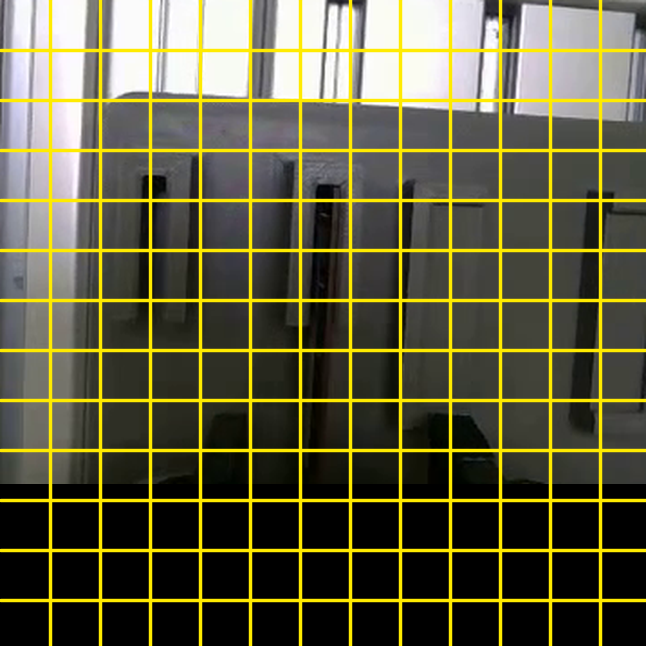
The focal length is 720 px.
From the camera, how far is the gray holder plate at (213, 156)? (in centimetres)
16.2 cm
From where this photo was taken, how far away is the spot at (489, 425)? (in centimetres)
17.6 cm
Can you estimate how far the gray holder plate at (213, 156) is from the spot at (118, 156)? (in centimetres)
2.1 cm
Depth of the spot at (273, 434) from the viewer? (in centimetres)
17.0 cm
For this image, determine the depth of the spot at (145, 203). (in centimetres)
15.2 cm
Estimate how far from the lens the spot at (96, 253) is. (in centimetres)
16.6 cm
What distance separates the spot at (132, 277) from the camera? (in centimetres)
15.5 cm
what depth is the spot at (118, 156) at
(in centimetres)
15.7 cm
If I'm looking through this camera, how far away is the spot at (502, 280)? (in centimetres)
17.3 cm
